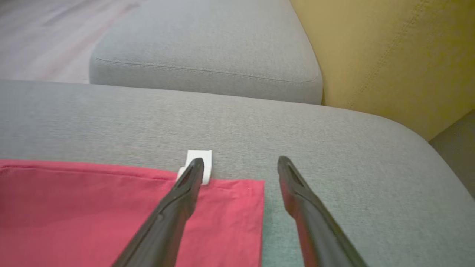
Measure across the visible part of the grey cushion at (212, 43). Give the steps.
Physical size ~ 49.8 cm
Opposite edges: (106, 34), (313, 53)
Size in the image = sqrt((313 - 106)**2 + (53 - 34)**2) = 208 px
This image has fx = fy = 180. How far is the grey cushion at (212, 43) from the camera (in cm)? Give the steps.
Distance = focal length * physical size / size in the image = 180 * 49.8 / 208 = 43.1 cm
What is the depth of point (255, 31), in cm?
45.6
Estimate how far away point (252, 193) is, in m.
0.16
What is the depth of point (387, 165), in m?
0.23
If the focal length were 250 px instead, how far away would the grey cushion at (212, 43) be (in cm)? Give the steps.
Distance = focal length * physical size / size in the image = 250 * 49.8 / 208 = 59.9 cm
